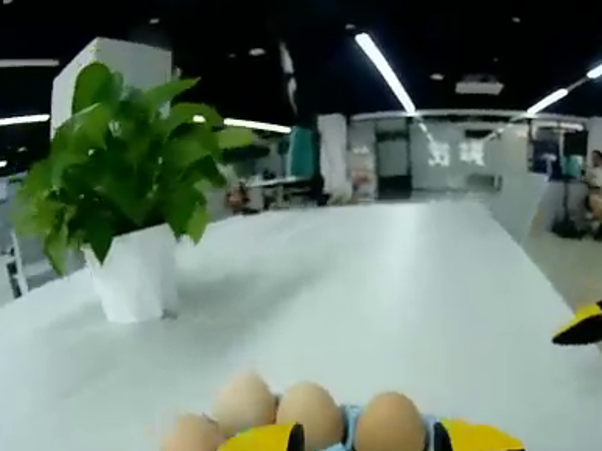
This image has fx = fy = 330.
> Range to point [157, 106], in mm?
385 millimetres
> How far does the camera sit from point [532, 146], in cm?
462.1 centimetres
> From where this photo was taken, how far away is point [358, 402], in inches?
8.9 inches
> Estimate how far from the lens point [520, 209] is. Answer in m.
0.751 metres
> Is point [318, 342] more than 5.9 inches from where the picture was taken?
yes
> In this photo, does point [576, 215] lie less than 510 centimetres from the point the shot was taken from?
yes
